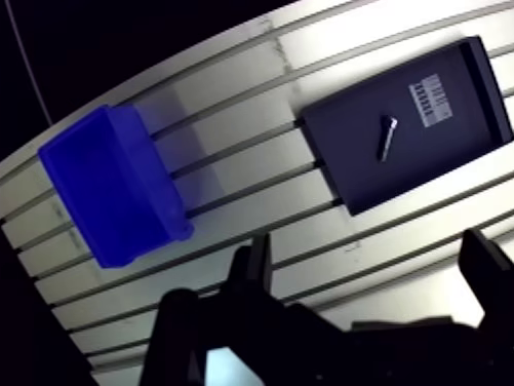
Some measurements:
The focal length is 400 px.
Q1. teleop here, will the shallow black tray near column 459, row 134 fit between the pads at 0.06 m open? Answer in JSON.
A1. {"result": false}

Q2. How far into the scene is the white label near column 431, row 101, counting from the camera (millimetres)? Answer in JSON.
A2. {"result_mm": 405}

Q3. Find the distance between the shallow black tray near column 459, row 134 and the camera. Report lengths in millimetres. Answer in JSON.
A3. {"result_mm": 416}

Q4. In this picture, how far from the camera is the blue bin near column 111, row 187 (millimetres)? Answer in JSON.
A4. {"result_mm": 440}

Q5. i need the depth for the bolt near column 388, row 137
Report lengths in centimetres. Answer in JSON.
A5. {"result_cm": 40.8}

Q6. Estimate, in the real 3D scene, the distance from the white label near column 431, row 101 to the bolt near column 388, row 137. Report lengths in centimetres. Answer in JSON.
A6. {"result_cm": 6.5}

